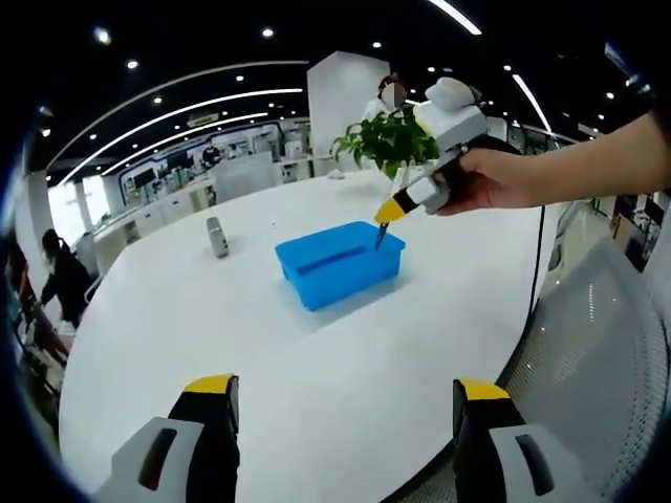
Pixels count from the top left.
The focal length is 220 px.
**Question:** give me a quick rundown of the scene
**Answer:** A white table in an open office has a blue bin near the middle, a small grey object to its left and a leafy green plant towards the back. A hand reaches in from the right holding a gripper device with a yellow tip over the bin. The jaws of another gripper show at the bottom of the frame, and a few people are in the background.

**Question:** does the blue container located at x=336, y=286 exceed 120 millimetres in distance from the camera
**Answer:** Yep.

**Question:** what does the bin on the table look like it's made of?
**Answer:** It looks like it's made of plastic.

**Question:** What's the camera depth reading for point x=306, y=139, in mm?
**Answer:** 4129

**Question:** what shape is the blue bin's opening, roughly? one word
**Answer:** Rectangular

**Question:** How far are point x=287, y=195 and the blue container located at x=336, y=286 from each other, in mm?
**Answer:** 677

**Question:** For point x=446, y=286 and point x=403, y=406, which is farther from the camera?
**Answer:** point x=446, y=286

